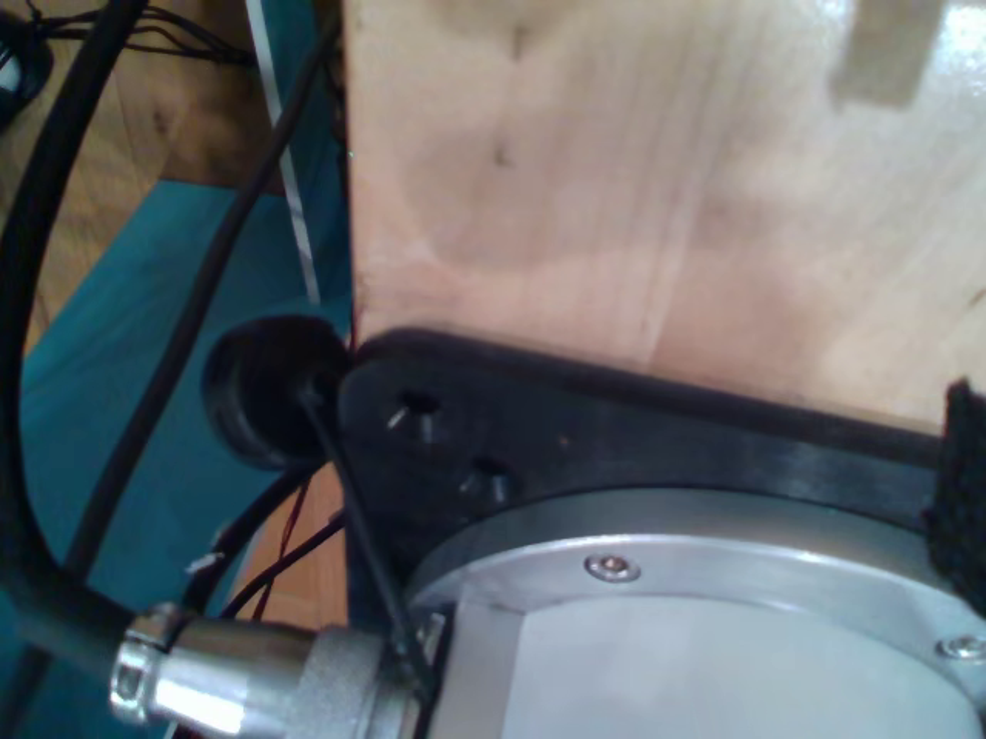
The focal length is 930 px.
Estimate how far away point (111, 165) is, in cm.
135.8
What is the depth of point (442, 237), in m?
0.125
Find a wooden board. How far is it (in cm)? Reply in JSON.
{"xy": [724, 193], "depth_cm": 11.1}
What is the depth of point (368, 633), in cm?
16.8
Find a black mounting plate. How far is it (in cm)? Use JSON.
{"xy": [464, 430], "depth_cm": 14.6}
